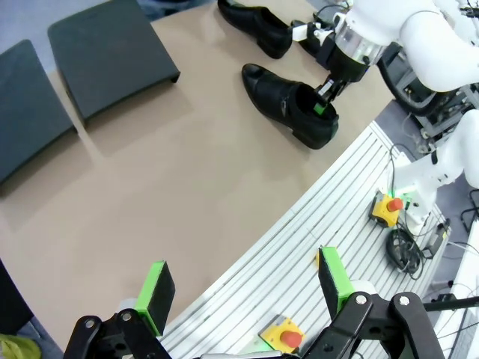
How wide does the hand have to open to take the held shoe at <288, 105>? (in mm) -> 102 millimetres, roughly.
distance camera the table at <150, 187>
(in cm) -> Maybe 48.7 centimetres.
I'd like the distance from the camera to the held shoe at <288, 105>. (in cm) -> The depth is 54.3 centimetres.
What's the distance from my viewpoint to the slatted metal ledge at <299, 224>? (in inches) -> Roughly 28.0 inches.
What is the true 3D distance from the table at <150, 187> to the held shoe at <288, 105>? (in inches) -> That's roughly 12.6 inches.
